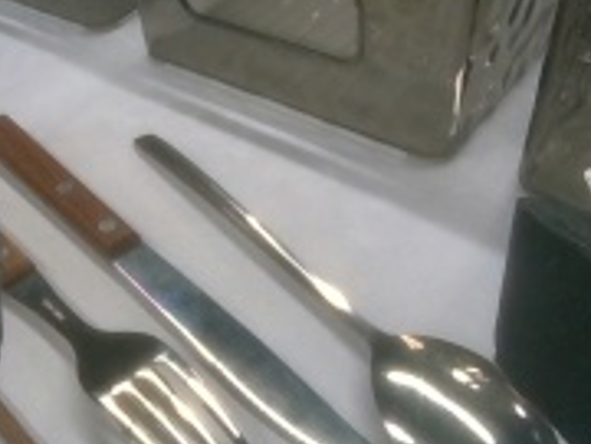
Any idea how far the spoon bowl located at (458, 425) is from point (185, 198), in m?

I'd say 0.119 meters.

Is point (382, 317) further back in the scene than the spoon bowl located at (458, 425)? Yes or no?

Yes

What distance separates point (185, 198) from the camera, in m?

About 0.253 meters from the camera.

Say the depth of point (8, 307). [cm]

I'd say 21.8 centimeters.

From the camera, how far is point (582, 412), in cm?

About 9.1 centimeters.

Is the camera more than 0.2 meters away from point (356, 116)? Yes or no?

Yes

